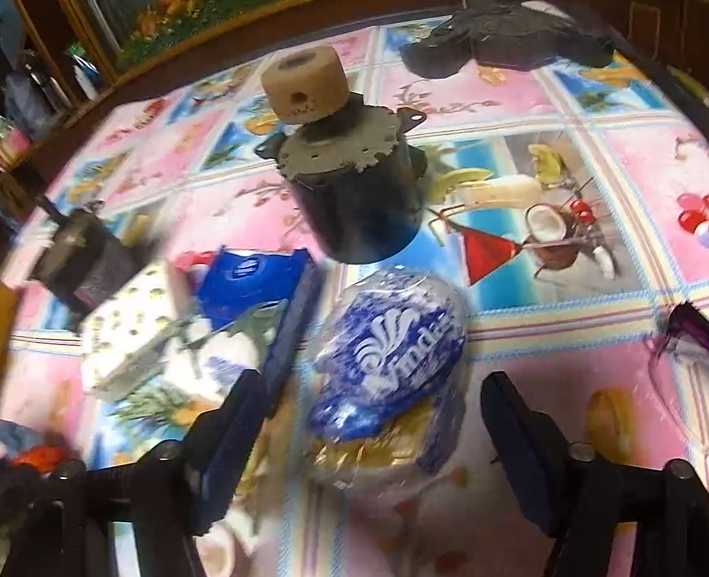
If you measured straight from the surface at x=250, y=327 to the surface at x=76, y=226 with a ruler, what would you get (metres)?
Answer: 0.155 metres
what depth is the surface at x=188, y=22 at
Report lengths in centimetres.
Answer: 95.3 centimetres
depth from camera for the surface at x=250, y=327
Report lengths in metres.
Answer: 0.144 metres
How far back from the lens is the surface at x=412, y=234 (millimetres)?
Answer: 179 millimetres
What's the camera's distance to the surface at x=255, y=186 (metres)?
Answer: 0.249 metres
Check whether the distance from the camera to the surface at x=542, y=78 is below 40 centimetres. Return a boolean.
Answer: true
